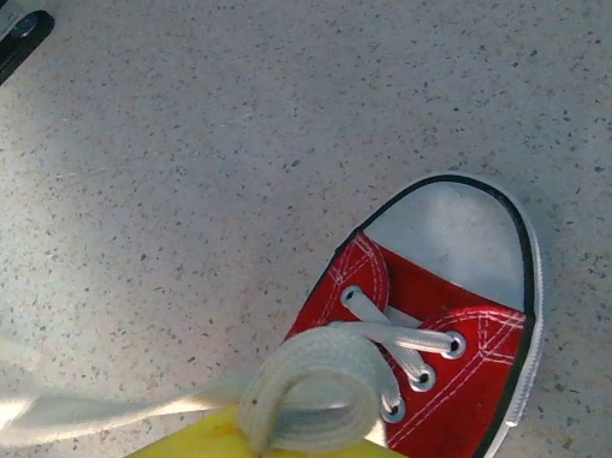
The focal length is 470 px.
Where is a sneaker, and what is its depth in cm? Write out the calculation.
Pixel: (437, 278)
Edge pixels: (343, 244), (532, 381)
Size in the image = sqrt((532 - 343)**2 + (381 - 244)**2) = 233 px
Actual size ~ 8.6 cm
Depth = focal length * actual size / size in the image = 470 * 8.6 / 233 = 17.3 cm
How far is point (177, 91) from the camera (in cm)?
33.5
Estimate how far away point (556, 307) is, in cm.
19.8
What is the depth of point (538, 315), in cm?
16.8
